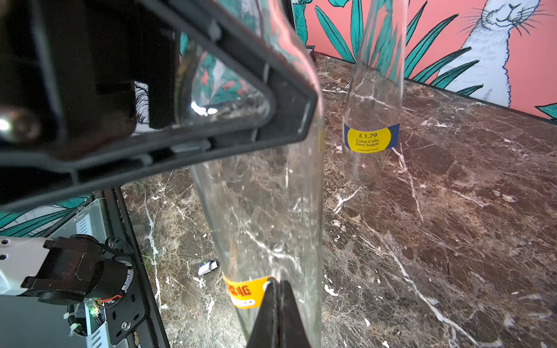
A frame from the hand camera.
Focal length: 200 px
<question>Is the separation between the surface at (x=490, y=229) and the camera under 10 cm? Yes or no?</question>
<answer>no</answer>
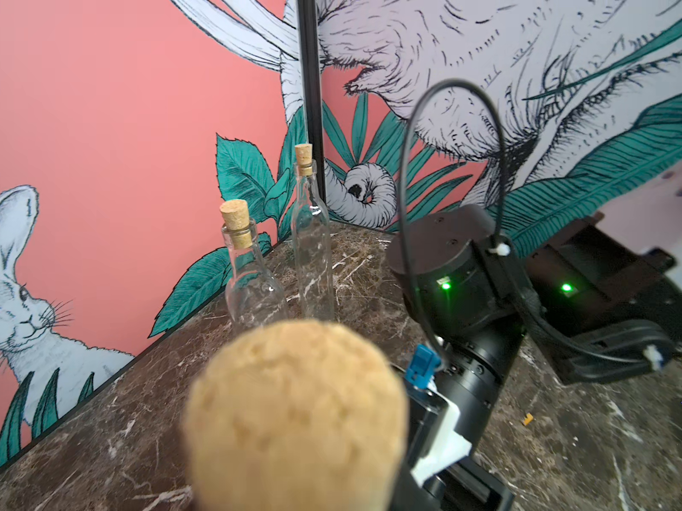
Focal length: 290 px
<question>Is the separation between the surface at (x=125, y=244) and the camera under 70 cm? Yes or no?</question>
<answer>yes</answer>
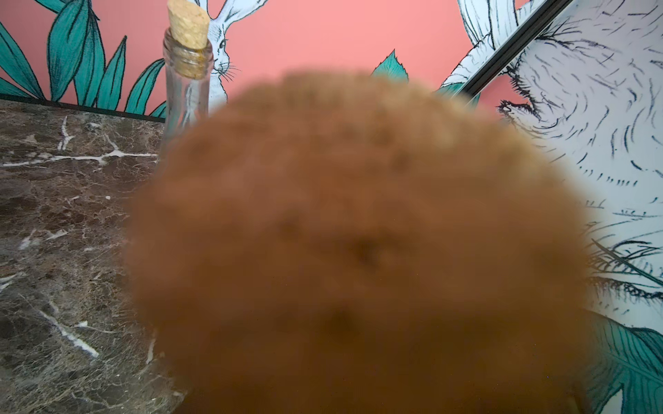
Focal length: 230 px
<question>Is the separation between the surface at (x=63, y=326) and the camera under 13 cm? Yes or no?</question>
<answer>no</answer>
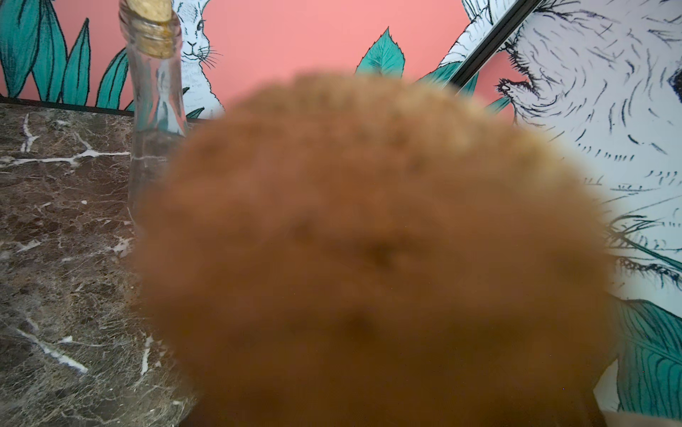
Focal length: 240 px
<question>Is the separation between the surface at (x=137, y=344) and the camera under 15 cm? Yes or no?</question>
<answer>no</answer>
